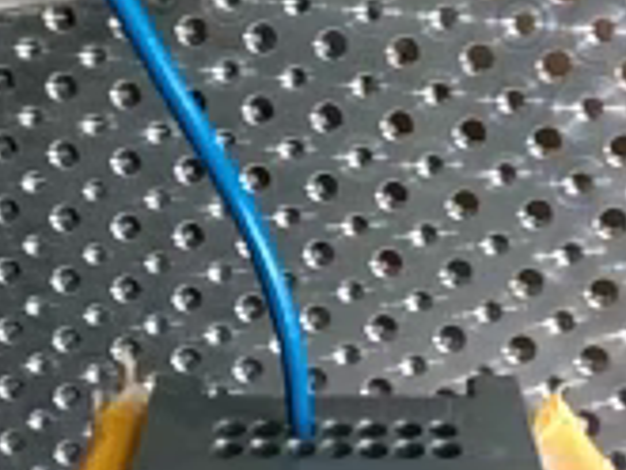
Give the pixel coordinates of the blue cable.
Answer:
[214,168]

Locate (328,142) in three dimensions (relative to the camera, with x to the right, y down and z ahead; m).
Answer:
(0.004, -0.026, 0.320)

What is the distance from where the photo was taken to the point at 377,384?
1.124 feet

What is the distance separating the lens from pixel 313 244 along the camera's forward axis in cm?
33.1

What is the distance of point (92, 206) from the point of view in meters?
0.344

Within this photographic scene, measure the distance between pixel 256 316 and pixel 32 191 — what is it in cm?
7.8

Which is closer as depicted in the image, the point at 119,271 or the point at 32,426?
the point at 119,271

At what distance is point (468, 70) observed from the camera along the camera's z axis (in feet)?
1.003

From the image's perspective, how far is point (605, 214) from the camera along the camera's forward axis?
31.1 cm

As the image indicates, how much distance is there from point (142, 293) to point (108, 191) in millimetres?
33

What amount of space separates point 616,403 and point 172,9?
16.7 centimetres

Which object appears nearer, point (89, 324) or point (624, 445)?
point (624, 445)

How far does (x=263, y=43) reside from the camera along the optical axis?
0.322 meters

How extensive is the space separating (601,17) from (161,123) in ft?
0.413

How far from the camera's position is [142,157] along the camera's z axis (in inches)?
13.23

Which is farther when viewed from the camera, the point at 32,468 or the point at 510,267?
the point at 32,468

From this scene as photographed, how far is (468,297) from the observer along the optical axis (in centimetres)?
32.3

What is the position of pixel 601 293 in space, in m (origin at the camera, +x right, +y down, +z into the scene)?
(0.080, 0.016, 0.318)
